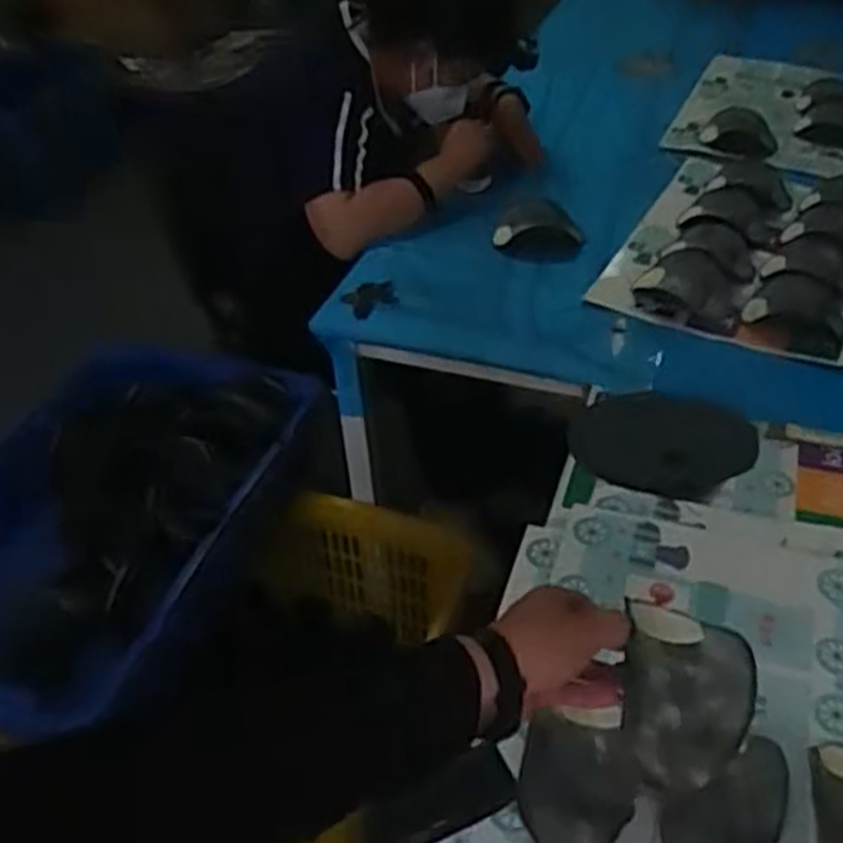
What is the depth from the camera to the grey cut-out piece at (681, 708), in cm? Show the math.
Edge pixels: (674, 610), (674, 792)
Actual size across the line of sight ≈ 13.7 cm
Apparent size = 792 - 610 = 182 px
Focal length ≈ 910 px
Depth = focal length · actual size / apparent size = 910 · 13.7 / 182 = 68.5 cm
